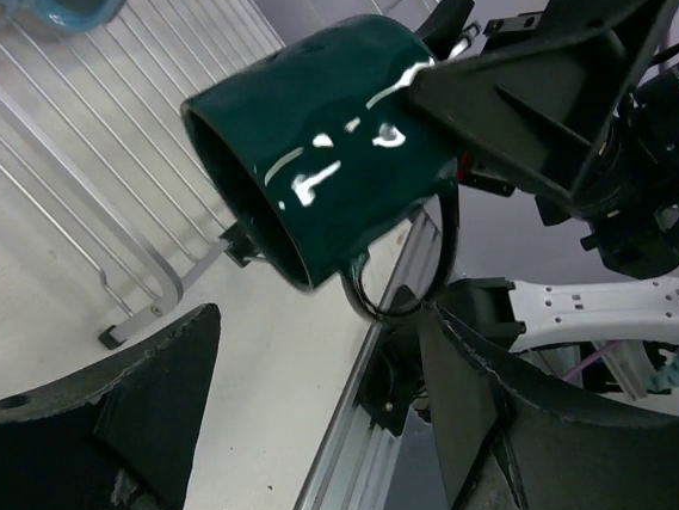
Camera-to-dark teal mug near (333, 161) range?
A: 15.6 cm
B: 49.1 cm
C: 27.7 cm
A
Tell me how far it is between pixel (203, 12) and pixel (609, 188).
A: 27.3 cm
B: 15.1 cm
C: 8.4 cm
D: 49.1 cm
D
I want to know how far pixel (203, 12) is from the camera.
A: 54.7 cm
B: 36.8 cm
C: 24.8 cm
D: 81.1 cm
A
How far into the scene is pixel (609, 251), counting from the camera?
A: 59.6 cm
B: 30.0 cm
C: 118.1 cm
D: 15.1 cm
B
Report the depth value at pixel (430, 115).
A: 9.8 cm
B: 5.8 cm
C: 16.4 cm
C
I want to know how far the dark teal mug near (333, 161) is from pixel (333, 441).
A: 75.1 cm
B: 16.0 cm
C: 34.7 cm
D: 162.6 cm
C
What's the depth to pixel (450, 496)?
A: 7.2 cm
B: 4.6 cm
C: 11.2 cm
C
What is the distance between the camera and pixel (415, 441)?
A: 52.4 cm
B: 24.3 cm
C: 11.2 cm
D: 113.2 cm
A
